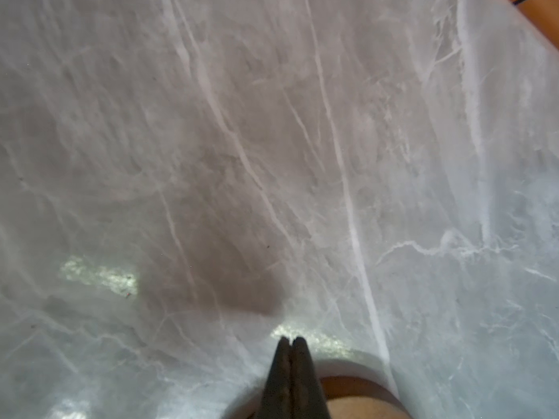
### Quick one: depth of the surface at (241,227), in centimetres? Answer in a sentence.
The estimated depth of the surface at (241,227) from the camera is 10 cm.

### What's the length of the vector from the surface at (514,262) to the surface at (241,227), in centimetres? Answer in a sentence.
In the real scene, the surface at (514,262) and the surface at (241,227) are separated by 15 cm, point to point.

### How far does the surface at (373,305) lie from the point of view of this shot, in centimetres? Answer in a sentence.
The camera is separated from the surface at (373,305) by 12 cm.

